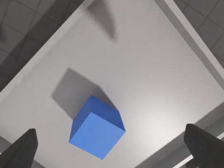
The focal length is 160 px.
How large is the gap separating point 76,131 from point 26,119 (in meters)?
0.07

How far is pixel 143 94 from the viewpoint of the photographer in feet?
0.64

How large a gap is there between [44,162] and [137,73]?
0.543 feet

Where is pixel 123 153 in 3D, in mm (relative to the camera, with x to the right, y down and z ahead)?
(14, 90, 220)

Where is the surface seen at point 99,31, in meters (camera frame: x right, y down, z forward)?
(-0.013, -0.053, 0.165)

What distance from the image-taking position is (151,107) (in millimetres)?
202

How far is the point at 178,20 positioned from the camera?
0.506 ft

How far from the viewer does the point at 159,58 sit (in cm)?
18.2

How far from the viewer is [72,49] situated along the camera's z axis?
0.17m

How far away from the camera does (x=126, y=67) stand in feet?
0.59

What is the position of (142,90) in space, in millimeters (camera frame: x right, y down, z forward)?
(34, 8, 193)

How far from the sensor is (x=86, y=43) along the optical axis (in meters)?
0.17

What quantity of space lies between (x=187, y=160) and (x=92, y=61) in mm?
164

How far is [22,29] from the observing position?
15.7 centimetres

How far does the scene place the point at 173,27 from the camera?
0.17 metres
